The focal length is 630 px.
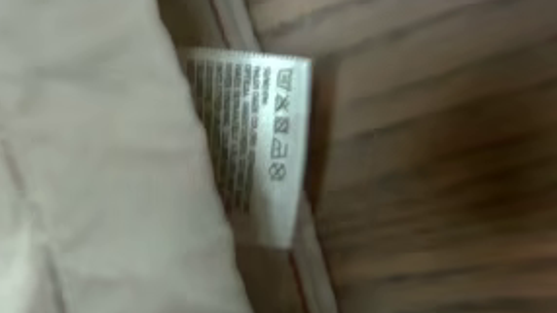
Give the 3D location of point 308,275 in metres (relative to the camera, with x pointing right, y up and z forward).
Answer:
(0.007, -0.028, 0.148)

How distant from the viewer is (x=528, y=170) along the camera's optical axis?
0.455ft

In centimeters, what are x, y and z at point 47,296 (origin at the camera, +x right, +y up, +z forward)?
(-6.0, -3.6, 15.5)

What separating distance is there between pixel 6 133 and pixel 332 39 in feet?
0.270

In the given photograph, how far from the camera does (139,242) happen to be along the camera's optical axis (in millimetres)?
149

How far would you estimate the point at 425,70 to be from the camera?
0.139 m

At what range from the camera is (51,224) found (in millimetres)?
153

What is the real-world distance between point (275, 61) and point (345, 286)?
0.054 metres

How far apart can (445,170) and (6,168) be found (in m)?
0.105

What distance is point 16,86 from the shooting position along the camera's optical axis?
15.1 cm

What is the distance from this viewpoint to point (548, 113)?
0.449ft

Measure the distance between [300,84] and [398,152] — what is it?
26 millimetres

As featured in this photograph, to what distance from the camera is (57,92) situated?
5.89 inches

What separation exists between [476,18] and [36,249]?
11.5 centimetres

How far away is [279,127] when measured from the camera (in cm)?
14.4

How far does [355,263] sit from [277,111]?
0.127ft

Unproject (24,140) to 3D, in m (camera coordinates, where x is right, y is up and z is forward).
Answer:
(-0.064, 0.004, 0.153)

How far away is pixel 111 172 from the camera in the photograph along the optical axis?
0.150m
